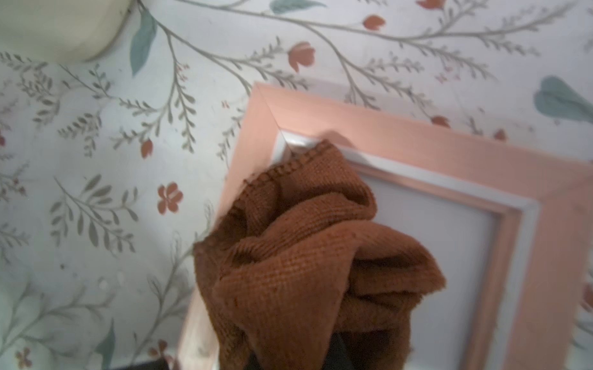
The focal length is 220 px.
The point at x=277, y=312: more than 100 mm from the lens or not? True or false?
=> False
The point at x=58, y=65: more than 300 mm from the lens or not? True or false?
=> False
The point at x=414, y=23: more than 180 mm from the lens or not? True or false?
=> False
